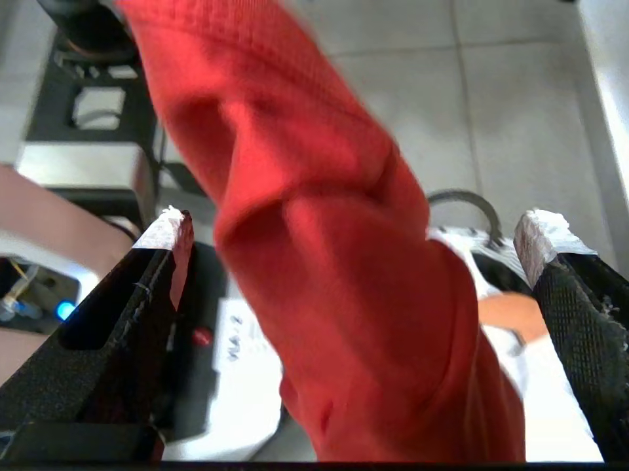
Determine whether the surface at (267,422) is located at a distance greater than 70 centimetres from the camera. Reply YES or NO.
NO
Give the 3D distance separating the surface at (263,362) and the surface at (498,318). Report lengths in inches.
roughly 12.1 inches
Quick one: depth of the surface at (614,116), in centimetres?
roughly 80.4 centimetres
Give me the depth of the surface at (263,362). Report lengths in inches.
roughly 22.6 inches
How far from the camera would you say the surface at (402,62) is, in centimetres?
roughly 104.7 centimetres
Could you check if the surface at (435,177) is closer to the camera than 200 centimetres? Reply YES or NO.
YES
